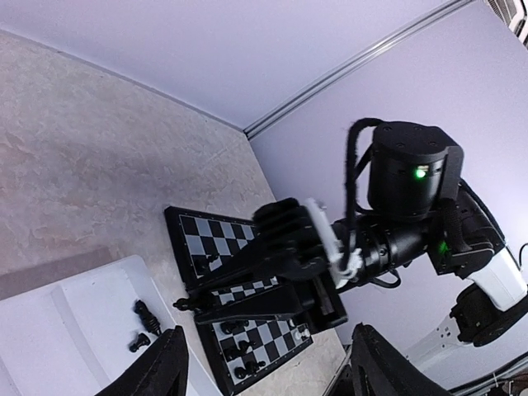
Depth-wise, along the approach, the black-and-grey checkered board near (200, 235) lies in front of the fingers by 30.8 cm.
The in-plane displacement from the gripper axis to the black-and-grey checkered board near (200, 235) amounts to 9.8 cm to the left and 15.7 cm down.
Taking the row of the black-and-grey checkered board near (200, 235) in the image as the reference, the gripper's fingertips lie below it.
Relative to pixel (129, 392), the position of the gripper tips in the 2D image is higher.
